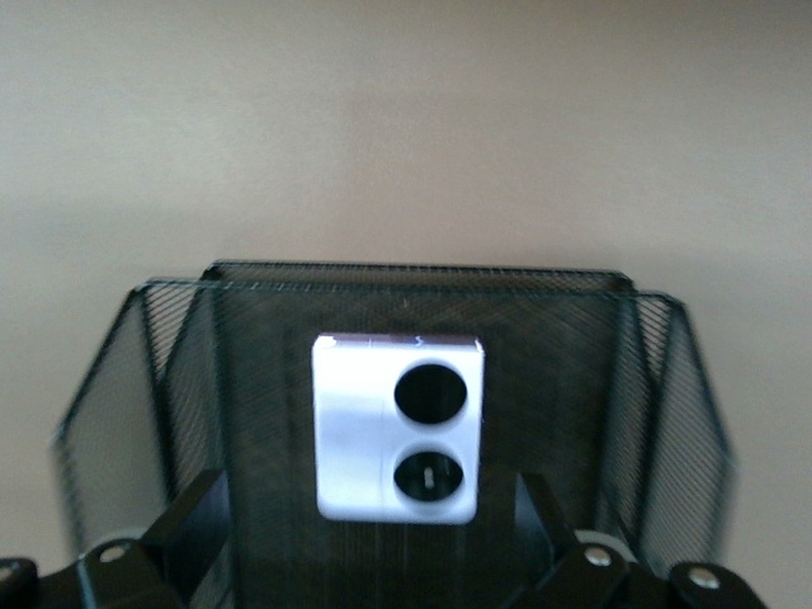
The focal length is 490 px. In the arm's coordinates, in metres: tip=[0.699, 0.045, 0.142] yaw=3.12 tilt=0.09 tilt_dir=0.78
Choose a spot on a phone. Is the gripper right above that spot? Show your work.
Phone: pixel (396, 430)
Spot straight below the gripper: (391, 419)
Error right in the picture ≈ 0.002 m
Error up in the picture ≈ -0.006 m
Picture right, in the arm's axes = (cos(yaw), sin(yaw)) = (cos(3.12), sin(3.12)) = (-1.000, 0.022)
Picture up, in the arm's axes = (-sin(yaw), cos(yaw)) = (-0.022, -1.000)
Move = error right · picture right + error up · picture up = 0.002 · (-1.000, 0.022) + (-0.006) · (-0.022, -1.000) = (-0.002, 0.006) m
Goal = tip + move = (0.699, 0.045) + (-0.002, 0.006) = (0.697, 0.051) m
Distance to move = √((-0.002)² + 0.006²) = 0.006 m
Lined up (within 0.02 m)? 0.006 < 0.02, so yes
